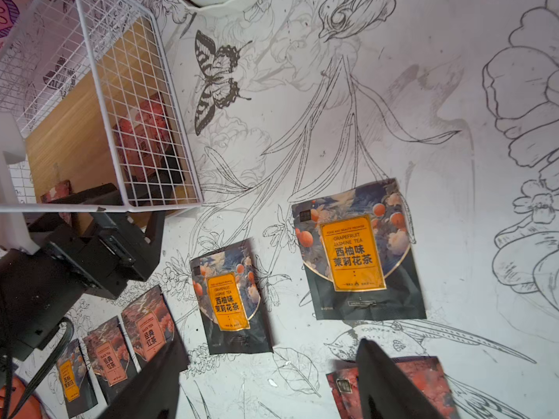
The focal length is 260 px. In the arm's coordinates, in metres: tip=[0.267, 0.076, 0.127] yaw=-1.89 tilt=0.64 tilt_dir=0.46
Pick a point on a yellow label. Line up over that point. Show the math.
Yellow label: at (348, 239)
Going straight down, the gripper lands at: (342, 276)
Gap right in the image ~ 0.005 m
Gap up in the image ~ 0.027 m
Image right, in the arm's axes = (cos(yaw), sin(yaw)) = (cos(-1.89), sin(-1.89)) = (-0.314, -0.949)
Image up, in the arm's axes = (-sin(yaw), cos(yaw)) = (0.949, -0.314)
Move = gap right * image right + gap up * image up = 0.005 * (-0.314, -0.949) + 0.027 * (0.949, -0.314) = (0.024, -0.013) m
Target = tip + move = (0.267, 0.076) + (0.024, -0.013) = (0.291, 0.063) m
Distance to move = sqrt(0.024**2 + (-0.013)**2) = 0.027 m
Lined up before moving (within 0.02 m)? 0.027 >= 0.02, so no
